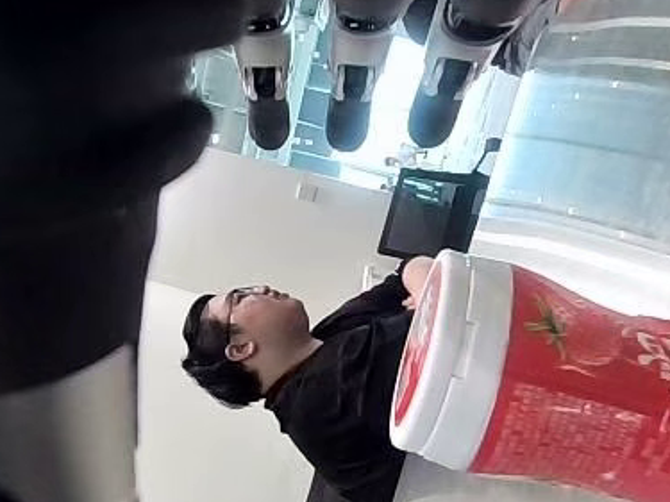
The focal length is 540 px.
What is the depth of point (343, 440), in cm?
89.0
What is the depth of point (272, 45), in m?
0.16
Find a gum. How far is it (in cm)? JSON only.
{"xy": [604, 384], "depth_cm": 13.3}
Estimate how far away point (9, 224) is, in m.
0.05
